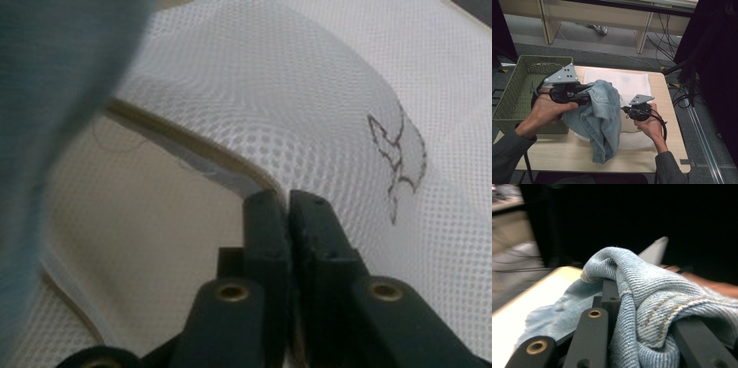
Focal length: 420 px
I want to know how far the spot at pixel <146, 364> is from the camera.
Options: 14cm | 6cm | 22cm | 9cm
6cm

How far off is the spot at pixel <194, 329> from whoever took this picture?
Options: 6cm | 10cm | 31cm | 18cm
6cm

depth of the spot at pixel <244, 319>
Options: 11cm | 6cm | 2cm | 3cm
6cm

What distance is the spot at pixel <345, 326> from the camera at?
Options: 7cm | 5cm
7cm

